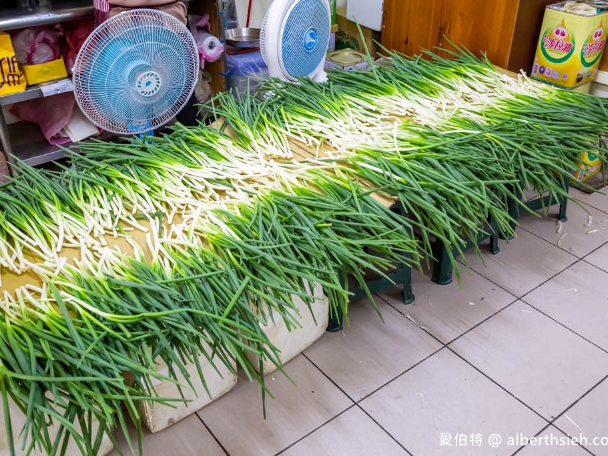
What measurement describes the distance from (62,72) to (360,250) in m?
1.75

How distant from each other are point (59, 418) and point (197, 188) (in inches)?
28.3

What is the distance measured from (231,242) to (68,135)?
163 centimetres

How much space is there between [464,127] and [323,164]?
51 centimetres

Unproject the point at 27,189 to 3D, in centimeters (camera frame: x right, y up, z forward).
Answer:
(-73, 10, 140)

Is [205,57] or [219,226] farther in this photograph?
[205,57]

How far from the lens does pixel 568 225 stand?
251 centimetres

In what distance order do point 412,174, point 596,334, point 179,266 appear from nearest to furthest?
point 179,266
point 412,174
point 596,334

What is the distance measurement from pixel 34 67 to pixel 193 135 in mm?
1036

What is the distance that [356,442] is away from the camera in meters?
1.55

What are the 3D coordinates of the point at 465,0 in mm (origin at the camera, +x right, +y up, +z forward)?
(745, 1051, 2501)

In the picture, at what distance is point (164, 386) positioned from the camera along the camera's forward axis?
146 cm

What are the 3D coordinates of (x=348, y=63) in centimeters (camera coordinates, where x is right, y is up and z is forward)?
(21, 78, 257)

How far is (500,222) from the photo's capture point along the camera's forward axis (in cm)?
149

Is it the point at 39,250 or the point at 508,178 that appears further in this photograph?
the point at 508,178

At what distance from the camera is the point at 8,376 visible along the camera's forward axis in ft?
3.07

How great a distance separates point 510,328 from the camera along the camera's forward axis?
1940 millimetres

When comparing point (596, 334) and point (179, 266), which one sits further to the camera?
point (596, 334)

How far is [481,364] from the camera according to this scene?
5.90 feet

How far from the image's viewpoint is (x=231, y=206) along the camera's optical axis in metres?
1.40

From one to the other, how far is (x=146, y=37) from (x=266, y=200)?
99 cm

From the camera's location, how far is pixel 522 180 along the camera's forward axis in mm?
1645

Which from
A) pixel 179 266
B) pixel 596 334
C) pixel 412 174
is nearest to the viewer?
pixel 179 266
